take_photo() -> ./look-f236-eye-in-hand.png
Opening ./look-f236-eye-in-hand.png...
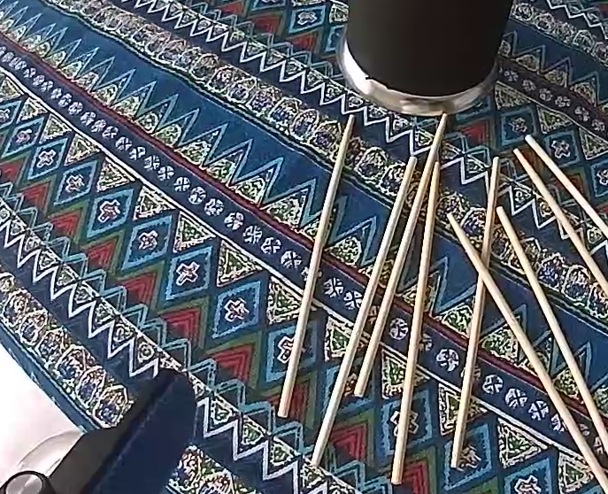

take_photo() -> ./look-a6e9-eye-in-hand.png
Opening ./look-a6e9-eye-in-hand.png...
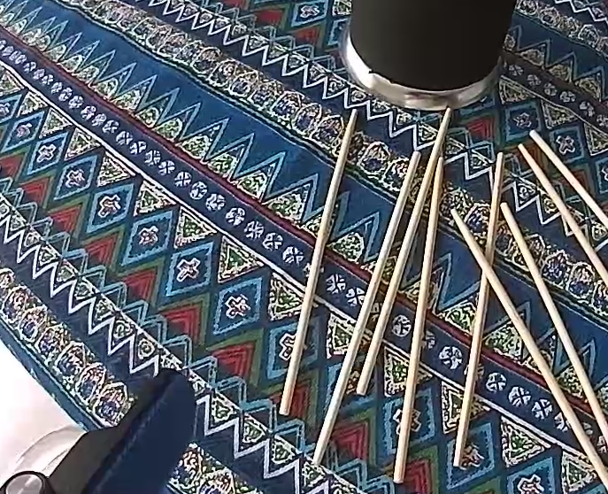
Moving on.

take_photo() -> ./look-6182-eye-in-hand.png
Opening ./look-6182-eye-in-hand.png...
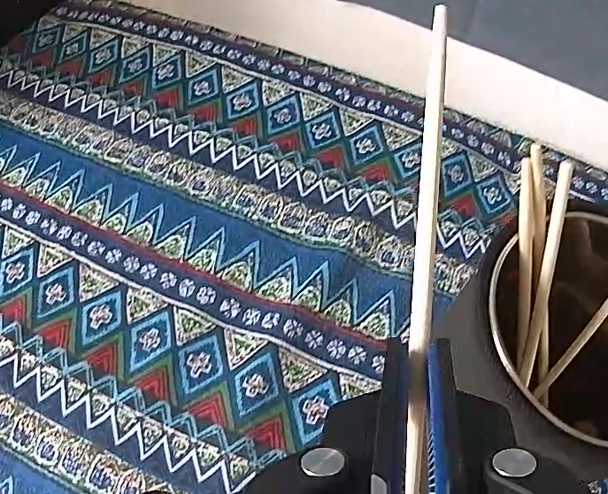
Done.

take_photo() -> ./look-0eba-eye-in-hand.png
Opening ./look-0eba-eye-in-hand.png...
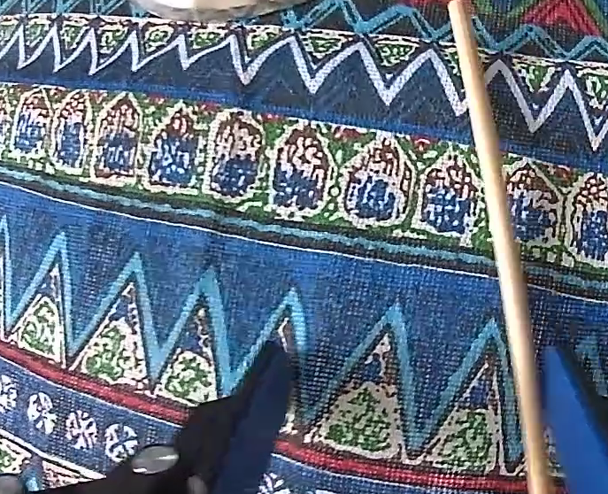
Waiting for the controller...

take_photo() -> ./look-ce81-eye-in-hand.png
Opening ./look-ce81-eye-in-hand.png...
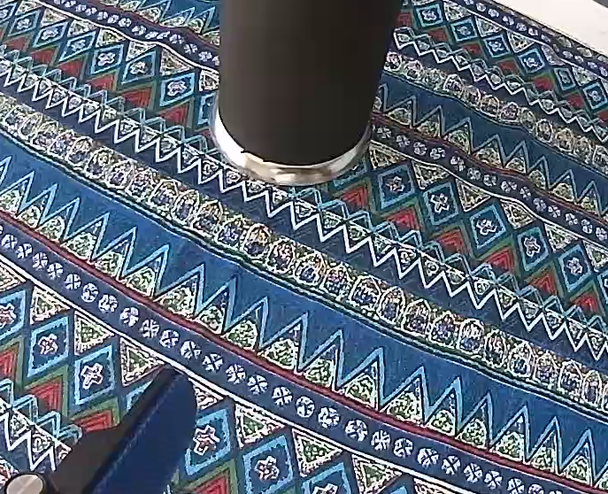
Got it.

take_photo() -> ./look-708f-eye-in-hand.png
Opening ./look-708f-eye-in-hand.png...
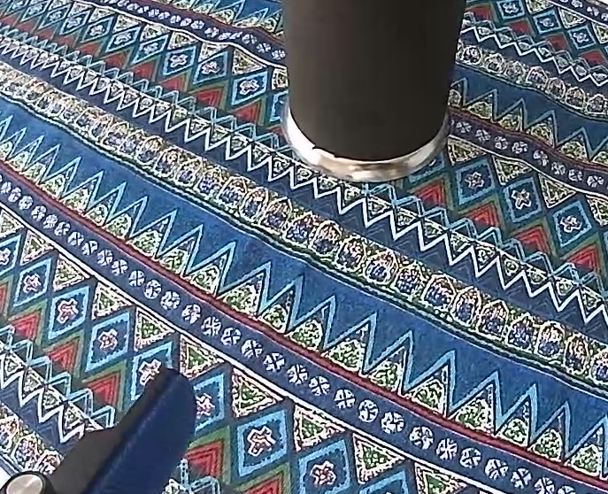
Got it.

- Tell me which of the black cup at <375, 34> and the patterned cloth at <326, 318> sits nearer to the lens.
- The black cup sits closer.
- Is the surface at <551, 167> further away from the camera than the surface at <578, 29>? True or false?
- false
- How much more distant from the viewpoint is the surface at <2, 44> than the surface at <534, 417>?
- 19.8 cm.
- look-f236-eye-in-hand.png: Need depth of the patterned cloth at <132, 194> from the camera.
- 34.2 cm from the camera.
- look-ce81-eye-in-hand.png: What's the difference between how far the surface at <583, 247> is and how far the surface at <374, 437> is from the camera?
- 7.8 cm.
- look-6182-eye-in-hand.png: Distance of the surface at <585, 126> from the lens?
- Somewhere near 49.2 cm.
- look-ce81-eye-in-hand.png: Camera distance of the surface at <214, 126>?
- Approximately 39.0 cm.
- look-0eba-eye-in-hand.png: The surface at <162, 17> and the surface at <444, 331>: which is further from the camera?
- The surface at <162, 17> is the more distant one.
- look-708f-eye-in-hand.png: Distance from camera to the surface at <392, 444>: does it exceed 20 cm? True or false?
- true
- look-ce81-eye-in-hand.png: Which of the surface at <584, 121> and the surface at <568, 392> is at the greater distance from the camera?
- I'd go with the surface at <584, 121>.
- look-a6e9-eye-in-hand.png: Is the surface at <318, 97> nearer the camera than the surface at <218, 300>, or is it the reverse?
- Pretty sure it's the surface at <218, 300>.
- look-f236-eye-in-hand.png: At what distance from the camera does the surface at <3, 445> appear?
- Its depth is about 61.1 cm.
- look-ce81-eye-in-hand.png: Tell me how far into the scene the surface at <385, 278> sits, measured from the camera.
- 34.6 cm, roughly.
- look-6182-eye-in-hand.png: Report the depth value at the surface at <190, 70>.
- Close to 45.0 cm.
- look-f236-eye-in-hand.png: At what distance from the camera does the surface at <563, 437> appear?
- It's about 26.1 cm away.
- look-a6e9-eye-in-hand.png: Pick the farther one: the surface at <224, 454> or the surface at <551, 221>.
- The surface at <551, 221> is farther.
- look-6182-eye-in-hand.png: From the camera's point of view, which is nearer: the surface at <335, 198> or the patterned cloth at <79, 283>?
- Pretty sure it's the patterned cloth at <79, 283>.
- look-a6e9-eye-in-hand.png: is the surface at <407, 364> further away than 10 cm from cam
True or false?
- true
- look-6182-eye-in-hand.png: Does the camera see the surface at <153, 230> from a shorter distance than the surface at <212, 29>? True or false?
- true
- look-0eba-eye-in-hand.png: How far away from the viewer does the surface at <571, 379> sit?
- Roughly 9.6 cm from the viewpoint.
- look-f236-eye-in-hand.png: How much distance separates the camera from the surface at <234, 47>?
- About 39.4 cm from the camera.
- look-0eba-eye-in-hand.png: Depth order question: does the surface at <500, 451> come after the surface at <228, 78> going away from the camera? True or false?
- false
